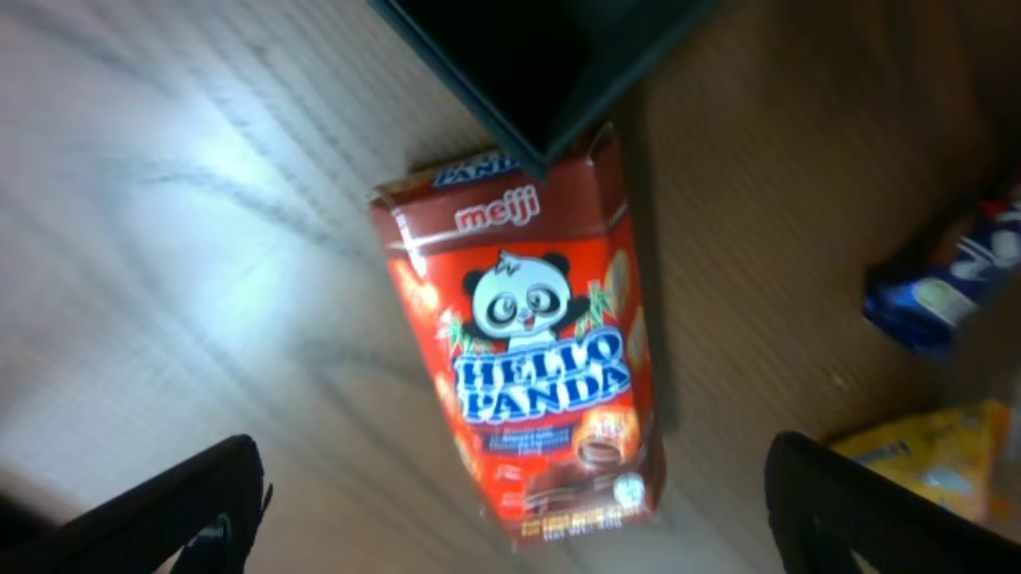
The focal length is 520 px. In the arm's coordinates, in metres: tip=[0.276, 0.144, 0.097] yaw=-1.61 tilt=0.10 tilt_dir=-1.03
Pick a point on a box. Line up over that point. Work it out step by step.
Box: at (535, 345)
Spot straight below the gripper: (487, 319)
Offset right in the image: about 0.014 m
Offset up in the image: about -0.008 m
Image right, in the arm's axes = (cos(yaw), sin(yaw)) = (cos(-1.61), sin(-1.61)) = (-0.039, -0.999)
Image up, in the arm's axes = (-sin(yaw), cos(yaw)) = (0.999, -0.039)
Move = offset right * image right + offset up * image up = 0.014 * (-0.039, -0.999) + (-0.008) * (0.999, -0.039) = (-0.009, -0.014) m
Target = tip + move = (0.276, 0.144) + (-0.009, -0.014) = (0.267, 0.130) m
Length of the move = sqrt((-0.009)^2 + (-0.014)^2) = 0.017 m
Lined up before the move (within 0.02 m)? 0.017 < 0.02, so yes
